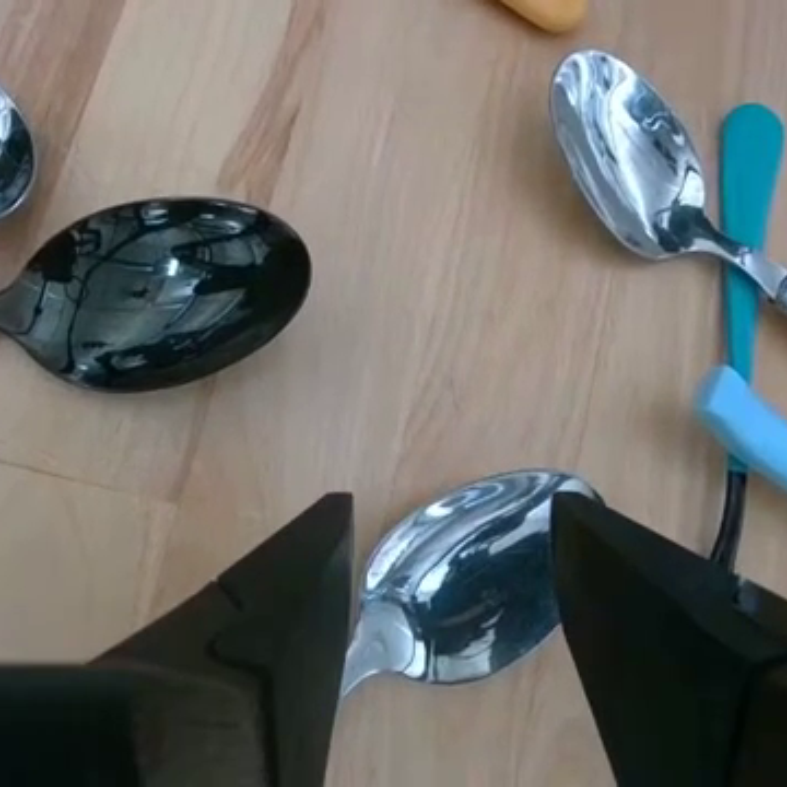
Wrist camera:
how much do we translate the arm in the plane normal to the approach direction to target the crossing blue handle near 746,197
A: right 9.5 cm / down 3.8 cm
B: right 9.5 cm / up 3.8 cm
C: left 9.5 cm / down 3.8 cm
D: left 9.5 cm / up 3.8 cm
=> B
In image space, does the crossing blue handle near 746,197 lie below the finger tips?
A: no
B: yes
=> A
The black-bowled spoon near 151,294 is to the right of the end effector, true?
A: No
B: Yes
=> A
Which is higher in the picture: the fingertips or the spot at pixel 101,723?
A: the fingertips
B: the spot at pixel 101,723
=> A
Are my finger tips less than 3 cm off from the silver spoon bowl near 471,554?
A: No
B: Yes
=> A
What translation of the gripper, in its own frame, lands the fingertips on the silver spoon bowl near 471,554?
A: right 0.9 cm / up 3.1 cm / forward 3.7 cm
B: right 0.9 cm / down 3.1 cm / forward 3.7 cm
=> B
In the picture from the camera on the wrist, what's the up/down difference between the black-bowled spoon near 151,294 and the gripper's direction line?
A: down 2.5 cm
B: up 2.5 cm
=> B
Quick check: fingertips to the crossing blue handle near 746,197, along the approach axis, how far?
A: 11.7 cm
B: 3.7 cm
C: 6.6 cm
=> A
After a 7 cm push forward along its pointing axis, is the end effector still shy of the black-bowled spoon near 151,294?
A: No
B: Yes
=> A
